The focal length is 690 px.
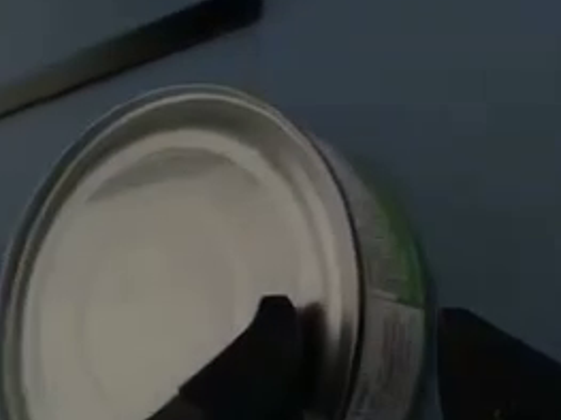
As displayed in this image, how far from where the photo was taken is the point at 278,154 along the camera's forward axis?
0.104 metres

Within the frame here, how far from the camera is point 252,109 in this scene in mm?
108

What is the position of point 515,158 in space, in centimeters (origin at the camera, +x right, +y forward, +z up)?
(4.0, 11.5, 0.9)

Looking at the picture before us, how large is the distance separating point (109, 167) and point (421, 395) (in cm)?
6.7

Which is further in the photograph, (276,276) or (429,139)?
(429,139)

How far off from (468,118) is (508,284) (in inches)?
1.19

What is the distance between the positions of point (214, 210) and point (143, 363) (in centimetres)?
2.8

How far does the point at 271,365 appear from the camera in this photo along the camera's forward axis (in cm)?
8.2

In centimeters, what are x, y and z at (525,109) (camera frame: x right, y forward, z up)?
(4.2, 11.5, 1.7)

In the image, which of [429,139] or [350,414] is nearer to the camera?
[350,414]

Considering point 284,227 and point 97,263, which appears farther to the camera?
point 97,263

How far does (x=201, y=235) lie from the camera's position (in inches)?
4.37

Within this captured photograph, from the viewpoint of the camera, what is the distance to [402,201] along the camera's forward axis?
0.124m

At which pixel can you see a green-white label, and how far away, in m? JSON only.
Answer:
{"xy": [391, 316], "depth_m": 0.100}

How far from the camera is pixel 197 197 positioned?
11.3 centimetres

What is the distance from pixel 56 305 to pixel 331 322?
5.7cm

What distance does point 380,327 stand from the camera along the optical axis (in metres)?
0.097

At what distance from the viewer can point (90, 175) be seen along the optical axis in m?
0.127
